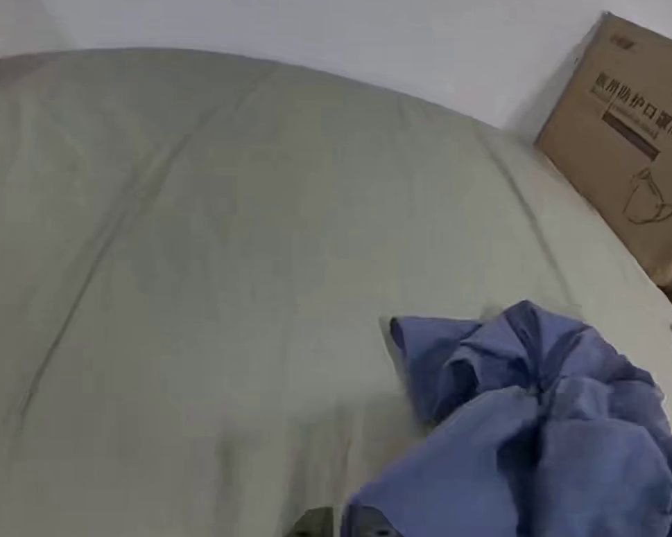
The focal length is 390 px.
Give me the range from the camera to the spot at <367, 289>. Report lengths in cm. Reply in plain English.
The camera is separated from the spot at <367, 289> by 32.6 centimetres.
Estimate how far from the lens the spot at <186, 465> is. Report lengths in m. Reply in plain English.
Relative to the camera, the spot at <186, 465> sits at a depth of 0.179 metres.
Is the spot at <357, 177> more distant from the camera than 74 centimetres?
no
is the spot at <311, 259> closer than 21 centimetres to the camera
no
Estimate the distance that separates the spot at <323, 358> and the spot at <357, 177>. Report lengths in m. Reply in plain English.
The spot at <323, 358> and the spot at <357, 177> sit about 0.280 metres from each other.
